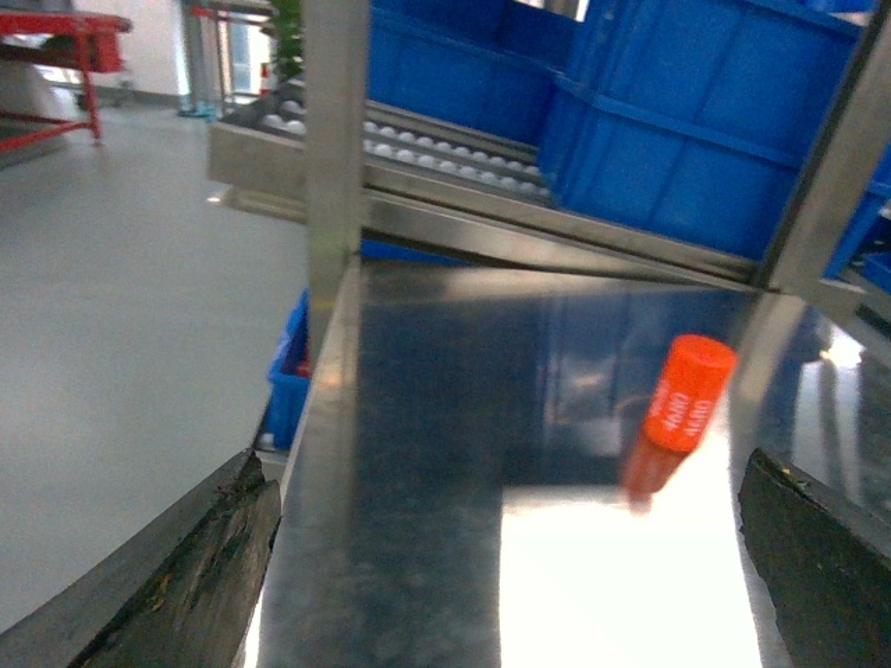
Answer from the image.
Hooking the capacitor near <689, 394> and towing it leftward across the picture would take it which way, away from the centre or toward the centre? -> toward the centre
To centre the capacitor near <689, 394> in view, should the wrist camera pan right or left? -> right
